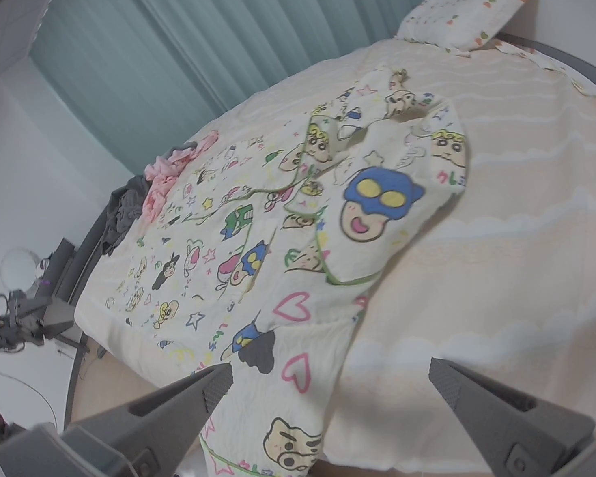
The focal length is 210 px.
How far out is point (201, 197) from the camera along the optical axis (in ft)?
1.298

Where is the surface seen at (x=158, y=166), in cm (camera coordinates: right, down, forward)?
(-51.7, -27.2, 69.5)

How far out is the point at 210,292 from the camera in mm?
210

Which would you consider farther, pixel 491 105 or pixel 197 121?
pixel 197 121

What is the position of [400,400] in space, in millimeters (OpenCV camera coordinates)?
(52, 85, 82)

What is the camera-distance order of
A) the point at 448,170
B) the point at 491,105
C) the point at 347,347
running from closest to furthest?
1. the point at 347,347
2. the point at 448,170
3. the point at 491,105

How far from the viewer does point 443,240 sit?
0.387 ft

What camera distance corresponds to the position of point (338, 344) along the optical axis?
0.354ft

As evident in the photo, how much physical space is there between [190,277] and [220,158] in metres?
0.320

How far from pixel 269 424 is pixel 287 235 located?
0.463ft

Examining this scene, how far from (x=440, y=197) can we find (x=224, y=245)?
0.224 metres

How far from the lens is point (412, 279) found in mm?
115

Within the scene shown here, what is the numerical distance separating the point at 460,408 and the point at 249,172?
36.0 centimetres

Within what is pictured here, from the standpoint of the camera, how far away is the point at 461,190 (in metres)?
0.129

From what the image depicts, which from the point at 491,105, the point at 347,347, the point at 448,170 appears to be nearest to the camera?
the point at 347,347

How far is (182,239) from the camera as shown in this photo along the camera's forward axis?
30.6 centimetres

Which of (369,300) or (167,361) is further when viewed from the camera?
(167,361)

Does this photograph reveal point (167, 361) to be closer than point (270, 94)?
Yes

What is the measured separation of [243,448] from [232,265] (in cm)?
16.5

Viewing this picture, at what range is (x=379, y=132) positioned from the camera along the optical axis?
19.4cm

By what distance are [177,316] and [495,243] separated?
0.305 metres

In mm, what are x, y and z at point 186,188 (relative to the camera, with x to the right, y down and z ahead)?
(-274, -124, 489)

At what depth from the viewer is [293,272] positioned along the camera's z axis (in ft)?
0.431
